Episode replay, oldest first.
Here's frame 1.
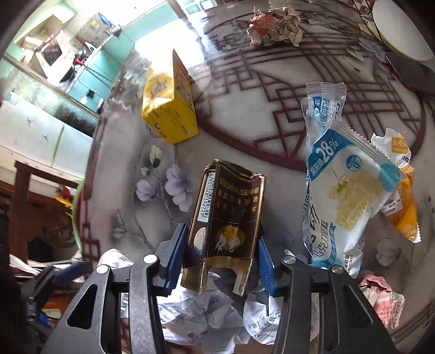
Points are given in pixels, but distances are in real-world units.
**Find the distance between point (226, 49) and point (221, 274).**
approximately 31.2cm

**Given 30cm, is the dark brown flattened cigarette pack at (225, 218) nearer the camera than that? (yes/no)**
yes

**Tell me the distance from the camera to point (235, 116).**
approximately 16.9cm

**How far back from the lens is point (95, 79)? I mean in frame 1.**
approximately 138.9cm

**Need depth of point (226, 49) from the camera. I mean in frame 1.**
approximately 21.2cm

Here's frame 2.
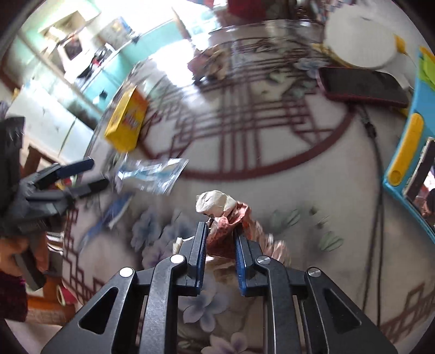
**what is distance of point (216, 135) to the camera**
approximately 22.1cm

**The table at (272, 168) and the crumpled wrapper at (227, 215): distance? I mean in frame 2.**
approximately 9.0cm

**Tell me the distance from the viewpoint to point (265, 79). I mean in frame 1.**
approximately 16.9cm

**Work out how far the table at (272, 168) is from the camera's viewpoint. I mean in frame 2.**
approximately 17.7cm

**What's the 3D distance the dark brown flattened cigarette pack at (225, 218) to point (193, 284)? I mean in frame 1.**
approximately 4.7cm

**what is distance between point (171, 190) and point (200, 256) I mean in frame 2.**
approximately 14.1cm

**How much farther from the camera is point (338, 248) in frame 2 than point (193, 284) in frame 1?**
3.3cm

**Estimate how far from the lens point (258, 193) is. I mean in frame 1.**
approximately 10.6cm

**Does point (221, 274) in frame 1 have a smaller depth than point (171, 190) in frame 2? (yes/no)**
yes

